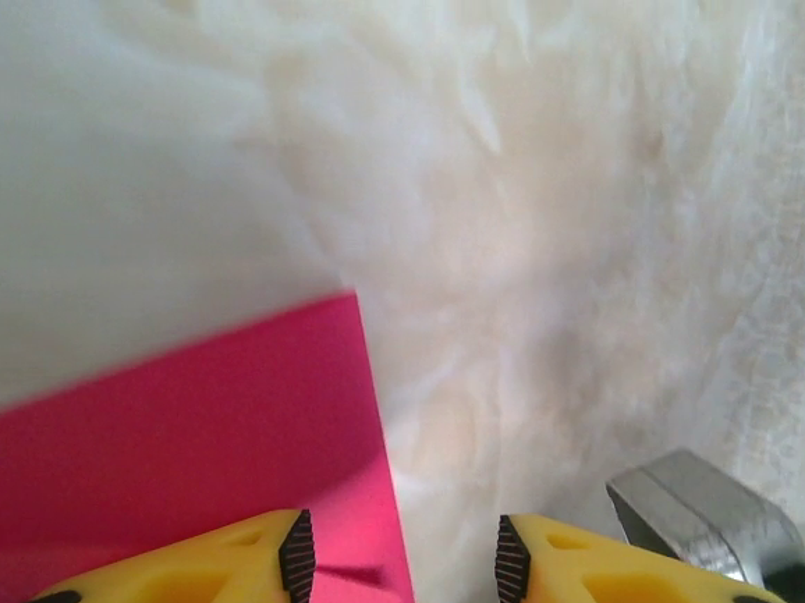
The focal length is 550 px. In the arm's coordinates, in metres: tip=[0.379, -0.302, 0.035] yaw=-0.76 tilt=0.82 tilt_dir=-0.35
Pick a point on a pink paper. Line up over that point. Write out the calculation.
Pink paper: at (176, 461)
Where the gripper would land: (342, 505)
Error right in the picture ~ -0.031 m
Error up in the picture ~ 0.017 m
Picture right, in the arm's axes = (cos(yaw), sin(yaw)) = (cos(-0.76), sin(-0.76)) = (0.725, -0.689)
Picture up, in the arm's axes = (-sin(yaw), cos(yaw)) = (0.689, 0.725)
Move = error right * picture right + error up * picture up = -0.031 * (0.725, -0.689) + 0.017 * (0.689, 0.725) = (-0.011, 0.034) m
Goal = tip + move = (0.379, -0.302) + (-0.011, 0.034) = (0.368, -0.268) m
Length of the move = sqrt((-0.011)**2 + 0.034**2) = 0.036 m
Already lined up (within 0.02 m)? 0.036 >= 0.02, so no
